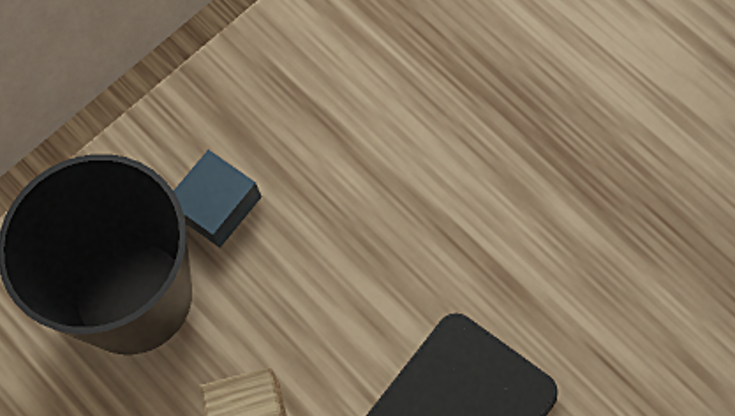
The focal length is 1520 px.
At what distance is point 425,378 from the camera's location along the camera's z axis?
2.415ft

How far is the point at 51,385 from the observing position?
759 millimetres

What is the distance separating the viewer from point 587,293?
29.64 inches

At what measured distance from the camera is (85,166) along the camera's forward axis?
0.71 m

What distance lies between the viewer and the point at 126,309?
0.77 m

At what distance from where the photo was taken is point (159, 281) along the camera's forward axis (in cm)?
76.9
